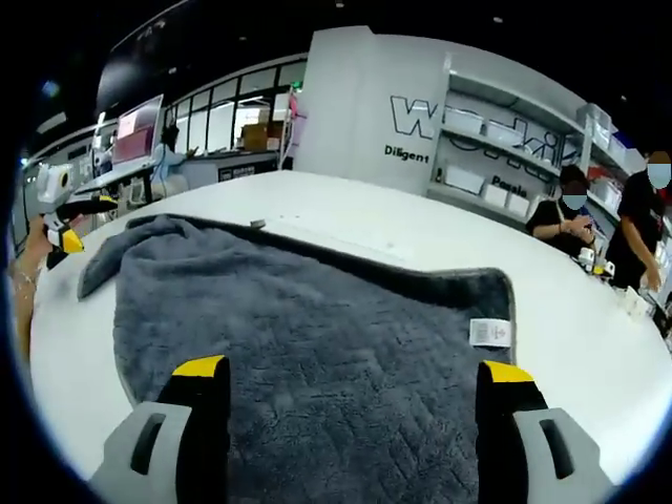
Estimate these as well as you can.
Relative to the camera, the towel near (294, 315) sits at a depth of 0.2 metres.
Relative to the camera, the white label near (488, 332) sits at a depth of 0.2 metres.
Relative to the camera, the spot at pixel (460, 174) sits at a depth of 1.9 metres.
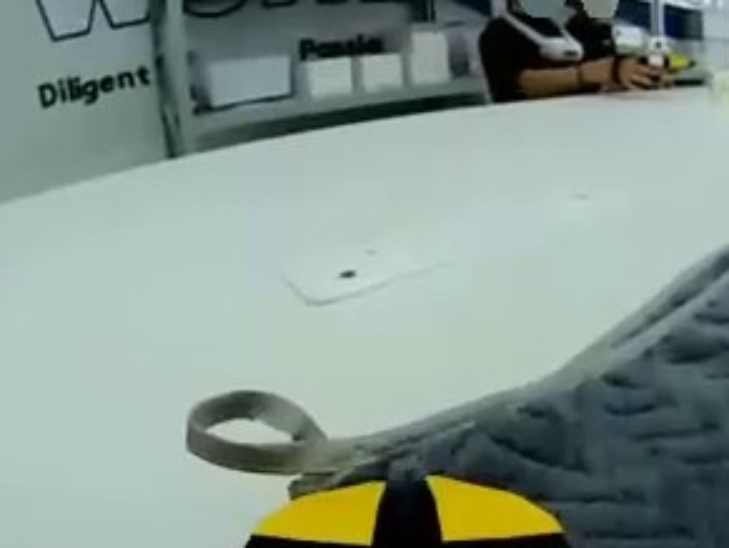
Relative to the camera, the spot at pixel (424, 284) sits at a depth of 0.3 metres.
Relative to the camera, the spot at pixel (296, 96) sits at a depth of 2.3 metres.
Relative to the camera, the spot at pixel (83, 18) sits at a depth of 1.9 metres.
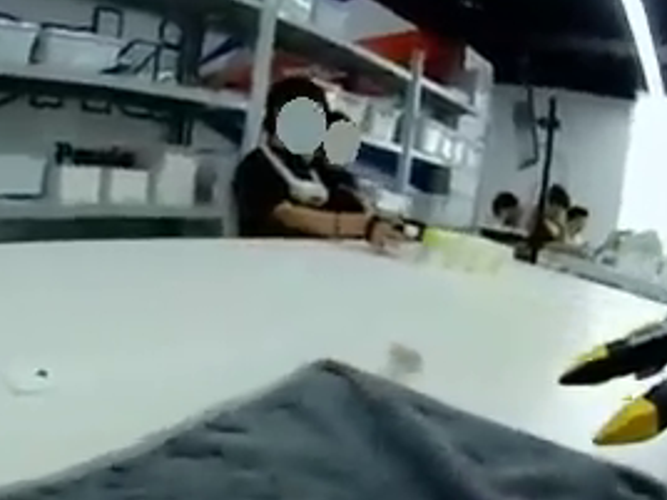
Relative to the camera, the spot at pixel (225, 254) sits at a depth of 1.0 metres.
Relative to the camera, the spot at pixel (638, 491) sits at a depth of 0.3 metres.
Relative to the camera, the spot at pixel (237, 282) sits at a depth of 0.8 metres.
